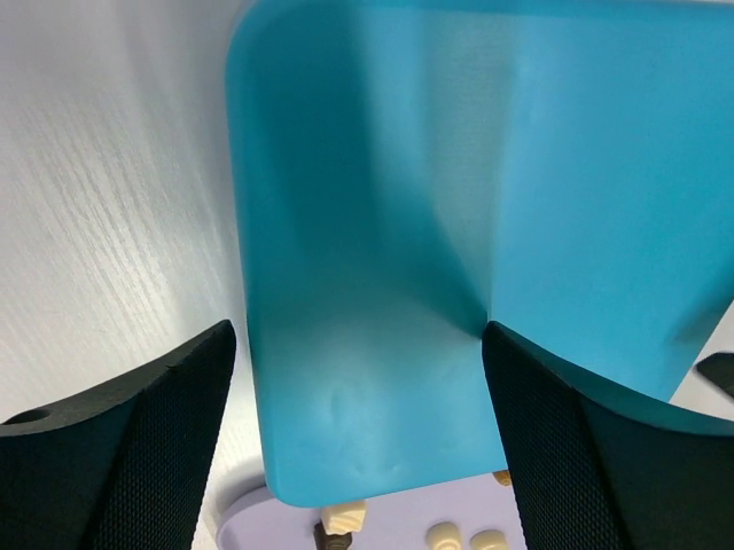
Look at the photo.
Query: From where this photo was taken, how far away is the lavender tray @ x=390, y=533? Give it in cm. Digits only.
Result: 32.6
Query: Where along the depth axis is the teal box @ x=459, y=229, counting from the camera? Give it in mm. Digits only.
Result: 125
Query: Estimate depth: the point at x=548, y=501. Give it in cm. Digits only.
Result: 9.7
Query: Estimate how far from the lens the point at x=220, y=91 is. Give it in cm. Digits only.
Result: 15.3
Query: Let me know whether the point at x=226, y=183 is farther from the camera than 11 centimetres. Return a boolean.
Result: true
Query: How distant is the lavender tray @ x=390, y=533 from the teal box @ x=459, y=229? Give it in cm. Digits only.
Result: 28.4
